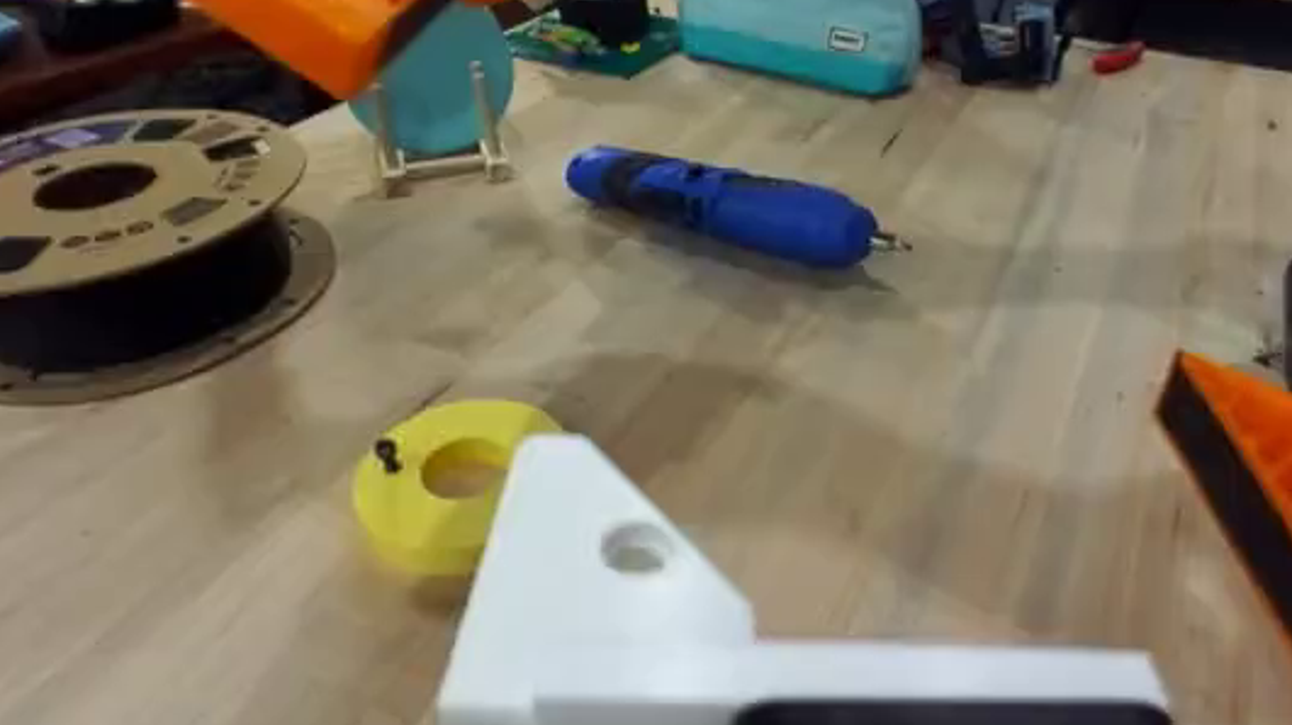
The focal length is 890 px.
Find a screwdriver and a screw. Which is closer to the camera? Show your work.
Screwdriver: at (718, 208), depth: about 53.1 cm
Screw: at (385, 453), depth: about 36.4 cm
Depths: 36.4 < 53.1
Closer: screw
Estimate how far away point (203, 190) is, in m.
0.456
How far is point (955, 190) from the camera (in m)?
0.621
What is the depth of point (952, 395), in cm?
44.2
